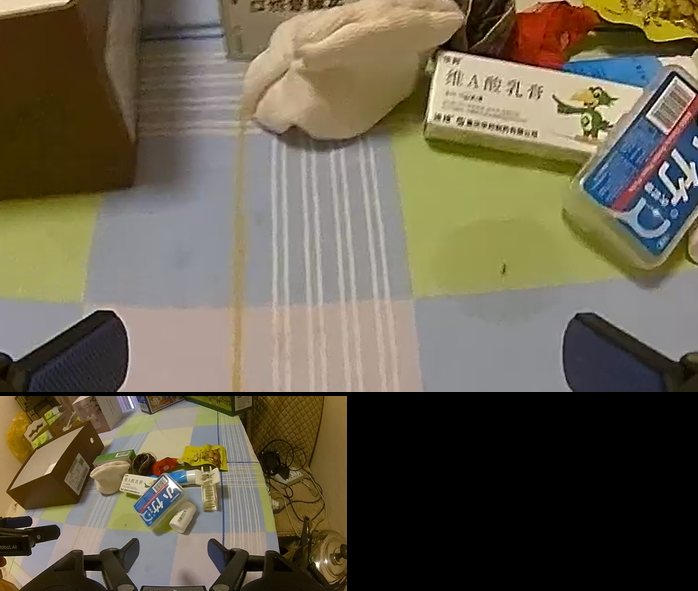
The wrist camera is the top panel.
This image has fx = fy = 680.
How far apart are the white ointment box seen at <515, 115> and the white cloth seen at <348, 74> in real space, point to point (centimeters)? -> 8.1 centimeters
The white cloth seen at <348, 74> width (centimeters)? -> 9.5 centimeters
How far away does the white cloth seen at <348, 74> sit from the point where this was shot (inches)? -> 11.9 inches
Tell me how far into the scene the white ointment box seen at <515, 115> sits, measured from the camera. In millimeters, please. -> 310 millimeters
